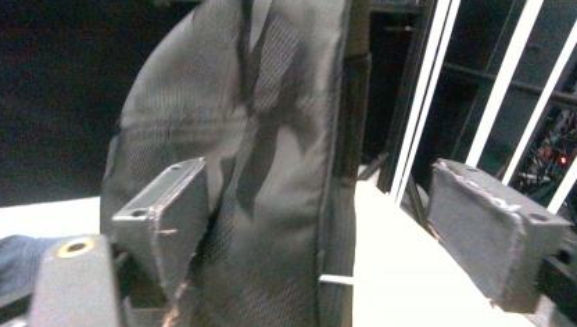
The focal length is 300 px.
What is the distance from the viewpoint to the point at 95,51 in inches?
39.36

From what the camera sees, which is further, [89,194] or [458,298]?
[89,194]

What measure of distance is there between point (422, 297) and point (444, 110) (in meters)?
1.265

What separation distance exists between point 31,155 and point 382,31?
58.02 inches

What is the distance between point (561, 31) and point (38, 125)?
2027mm

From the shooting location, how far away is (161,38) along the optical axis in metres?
1.040

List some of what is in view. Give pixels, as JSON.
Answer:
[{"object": "bag", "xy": [272, 169]}]

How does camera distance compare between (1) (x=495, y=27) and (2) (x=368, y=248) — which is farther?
(1) (x=495, y=27)

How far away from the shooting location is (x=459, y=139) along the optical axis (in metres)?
1.443

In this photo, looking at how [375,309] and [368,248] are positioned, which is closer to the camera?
[375,309]

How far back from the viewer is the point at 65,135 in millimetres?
1103

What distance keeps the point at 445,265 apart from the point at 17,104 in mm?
1331

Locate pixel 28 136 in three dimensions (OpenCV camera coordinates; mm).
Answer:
(-927, -97, 1065)

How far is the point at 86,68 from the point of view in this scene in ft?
3.336

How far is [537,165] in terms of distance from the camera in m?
1.419

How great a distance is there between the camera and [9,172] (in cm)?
110.1

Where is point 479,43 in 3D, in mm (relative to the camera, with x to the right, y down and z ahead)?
(856, -539, 1344)

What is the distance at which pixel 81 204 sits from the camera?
123.6 centimetres
